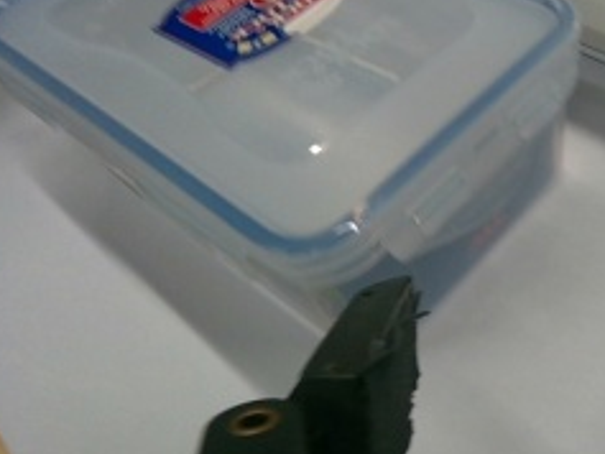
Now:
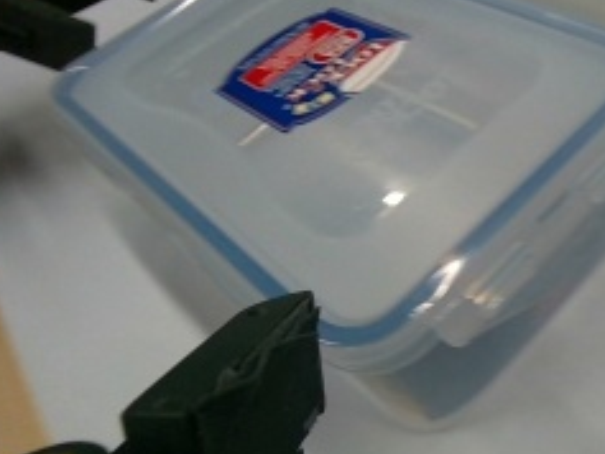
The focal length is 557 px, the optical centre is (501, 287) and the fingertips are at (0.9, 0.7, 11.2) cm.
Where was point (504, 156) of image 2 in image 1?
[439, 93]
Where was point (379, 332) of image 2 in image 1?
[324, 244]
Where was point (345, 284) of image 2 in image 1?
[293, 203]
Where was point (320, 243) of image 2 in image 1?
[266, 168]
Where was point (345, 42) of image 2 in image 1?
out of view
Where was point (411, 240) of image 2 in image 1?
[353, 165]
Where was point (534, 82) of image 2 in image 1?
[467, 30]
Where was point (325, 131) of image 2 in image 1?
[270, 69]
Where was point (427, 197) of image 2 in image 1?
[368, 128]
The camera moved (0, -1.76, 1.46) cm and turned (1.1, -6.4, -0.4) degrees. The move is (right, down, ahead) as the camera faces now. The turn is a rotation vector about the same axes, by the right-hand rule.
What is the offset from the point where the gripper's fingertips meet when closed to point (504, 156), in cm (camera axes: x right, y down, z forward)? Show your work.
Match in image 1: (439, 93)
Lens distortion: small
With the camera's turn undone = (439, 93) rotated by (-1.1, 6.4, 0.4) degrees = (503, 106)
Parallax in y = 106 - 156 = -50 px
Pixels from centre = 106 - 287 = -181 px
Depth = (focal length * move down - pixels from centre * move ahead) / parallax = (557 * (-1.76) - (-181) * 1.46) / (-50) = (-980.32 - (-264.26)) / (-50) = -716.06 / (-50) = 14.3 cm
Right of the camera = (x - centre x) * depth / focal length = (504 - 501) * 14.3 / 557 = 0.1 cm
Down from the camera = (y - centre y) * depth / focal length = (156 - 287) * 14.3 / 557 = -3.4 cm
From the fingertips = (right, down, depth) - fingertips = (0.1, -3.4, 14.3) - (0.9, 0.7, 11.2) = (-0.8, -4.1, 3.1) cm
Would closing now pinch that exact spot? no
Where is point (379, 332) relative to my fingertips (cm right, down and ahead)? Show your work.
Match in image 1: (324, 244)
Lens distortion: small
With the camera's turn undone = (324, 244) rotated by (-1.1, 6.4, 0.4) degrees = (391, 255)
Parallax in y = 255 - 332 = -77 px
Pixels from centre = 255 - 287 = -32 px
Depth = (focal length * move down - pixels from centre * move ahead) / parallax = (557 * (-1.76) - (-32) * 1.46) / (-77) = (-980.32 - (-46.72)) / (-77) = -933.6 / (-77) = 12.1 cm
Right of the camera = (x - centre x) * depth / focal length = (379 - 501) * 12.1 / 557 = -2.7 cm
Down from the camera = (y - centre y) * depth / focal length = (332 - 287) * 12.1 / 557 = 1.0 cm
From the fingertips = (right, down, depth) - fingertips = (-2.7, 1.0, 12.1) - (0.9, 0.7, 11.2) = (-3.6, 0.3, 0.9) cm
Would closing now pinch that exact spot? maybe
